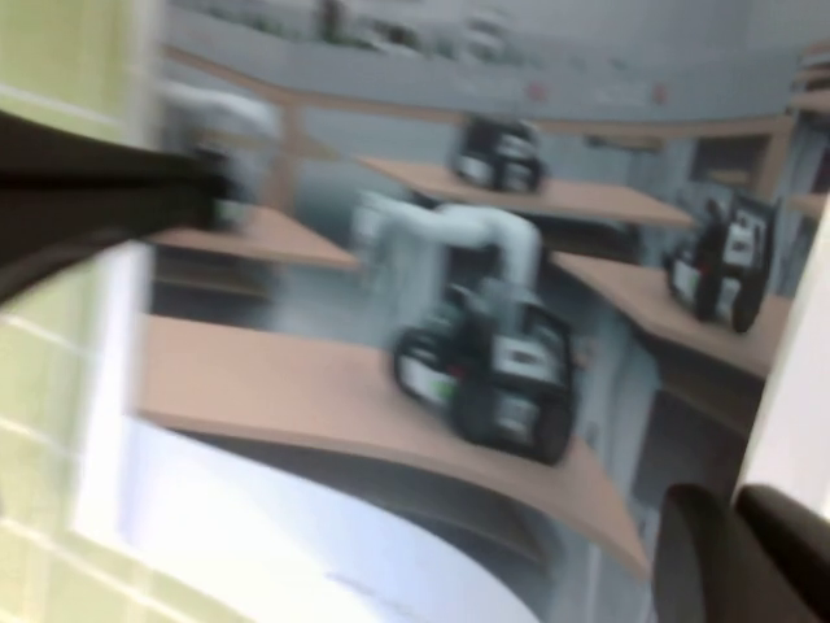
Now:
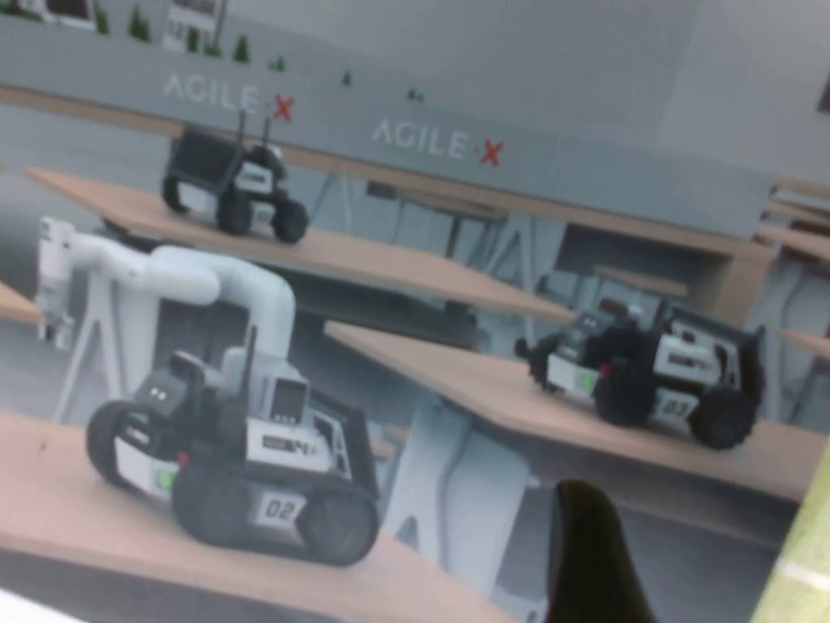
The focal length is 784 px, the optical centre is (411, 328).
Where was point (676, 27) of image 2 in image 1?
out of view
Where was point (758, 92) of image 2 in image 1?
out of view
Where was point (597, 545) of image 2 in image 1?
on the gripper
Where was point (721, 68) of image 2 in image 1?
out of view
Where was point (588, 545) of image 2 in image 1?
on the gripper
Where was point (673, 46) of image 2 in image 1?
out of view
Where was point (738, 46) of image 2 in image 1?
out of view
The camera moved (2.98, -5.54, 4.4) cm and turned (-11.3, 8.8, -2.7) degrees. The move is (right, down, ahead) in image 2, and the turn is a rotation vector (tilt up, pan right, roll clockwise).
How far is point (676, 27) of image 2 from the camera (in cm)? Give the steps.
In image 1: out of view, so can't triangulate
Depth by eye ~ 12.7 cm
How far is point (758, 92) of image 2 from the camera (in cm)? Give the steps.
In image 1: out of view, so can't triangulate
Depth by eye ~ 12.8 cm
